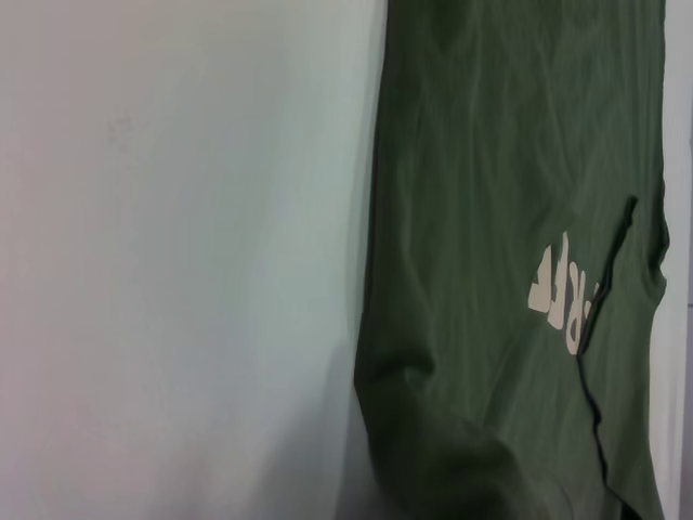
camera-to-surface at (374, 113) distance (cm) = 19
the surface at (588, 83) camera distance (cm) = 38
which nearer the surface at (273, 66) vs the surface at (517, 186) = surface at (273, 66)
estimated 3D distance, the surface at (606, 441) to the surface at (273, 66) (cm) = 35
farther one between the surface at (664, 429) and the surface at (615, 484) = surface at (664, 429)
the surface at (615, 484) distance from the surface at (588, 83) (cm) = 25
